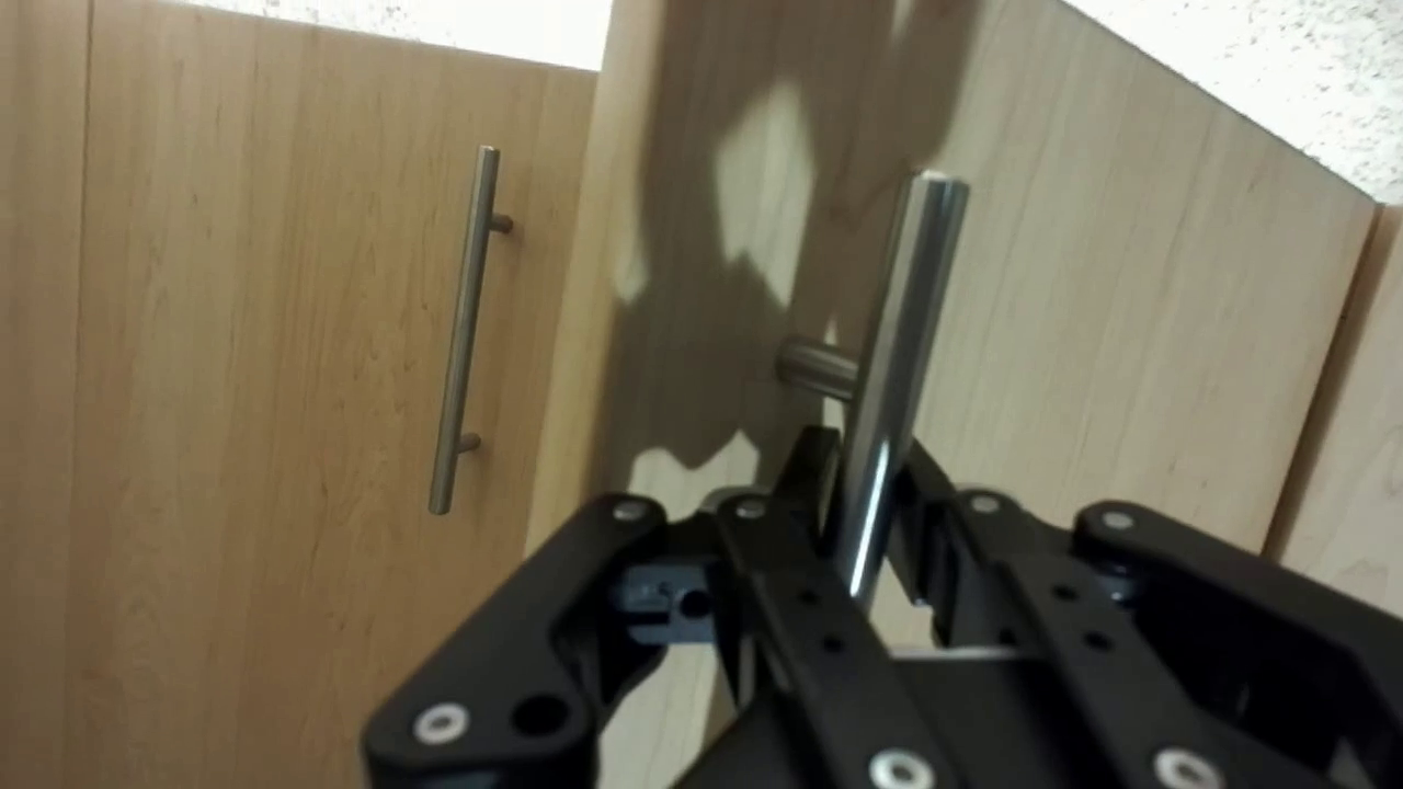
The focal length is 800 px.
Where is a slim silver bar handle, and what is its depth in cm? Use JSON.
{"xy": [927, 220], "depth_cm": 13.1}
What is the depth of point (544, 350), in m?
0.457
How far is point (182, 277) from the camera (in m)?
0.513
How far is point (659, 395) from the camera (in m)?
0.148
